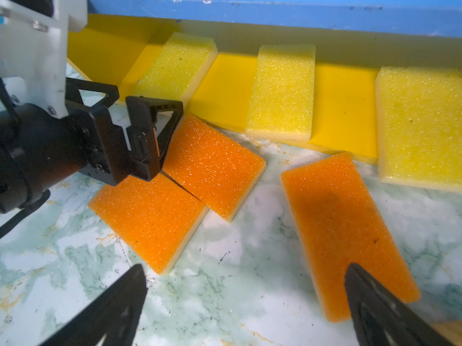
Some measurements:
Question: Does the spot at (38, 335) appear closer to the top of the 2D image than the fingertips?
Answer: No.

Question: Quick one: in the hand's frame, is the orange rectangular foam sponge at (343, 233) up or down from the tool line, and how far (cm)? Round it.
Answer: Shift 4 centimetres down.

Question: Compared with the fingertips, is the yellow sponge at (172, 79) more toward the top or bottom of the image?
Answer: The yellow sponge at (172, 79) is nearer the top of the image than the fingertips.

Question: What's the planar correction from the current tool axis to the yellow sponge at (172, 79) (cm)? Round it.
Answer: It's 9 centimetres left and 6 centimetres up.

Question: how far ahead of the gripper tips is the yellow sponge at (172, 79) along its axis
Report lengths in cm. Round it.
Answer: The yellow sponge at (172, 79): 22 centimetres.

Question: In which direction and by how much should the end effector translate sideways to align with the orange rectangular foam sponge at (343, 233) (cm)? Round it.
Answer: Approximately 9 centimetres right.

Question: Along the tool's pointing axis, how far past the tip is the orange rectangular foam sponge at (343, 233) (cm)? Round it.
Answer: That'd be 7 centimetres.

